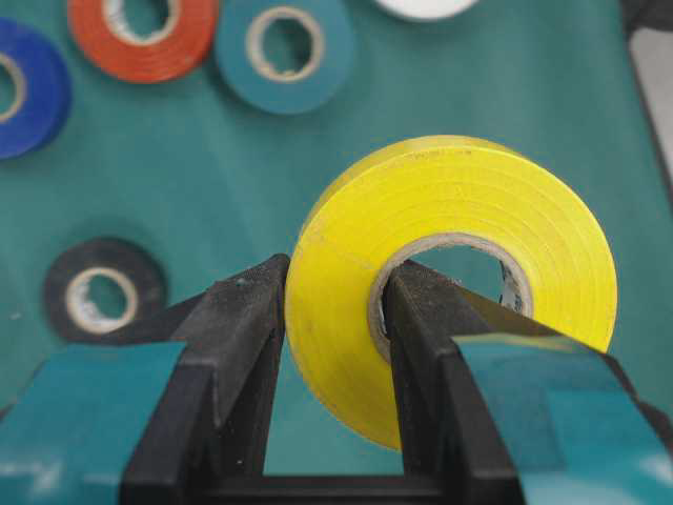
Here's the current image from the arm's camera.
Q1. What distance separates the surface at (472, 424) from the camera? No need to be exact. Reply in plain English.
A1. The surface at (472, 424) appears at a camera distance of 0.07 metres.

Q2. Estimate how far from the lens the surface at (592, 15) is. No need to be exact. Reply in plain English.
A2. The estimated depth of the surface at (592, 15) from the camera is 0.36 metres.

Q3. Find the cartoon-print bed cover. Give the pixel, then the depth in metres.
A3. The camera can't see the cartoon-print bed cover from here.

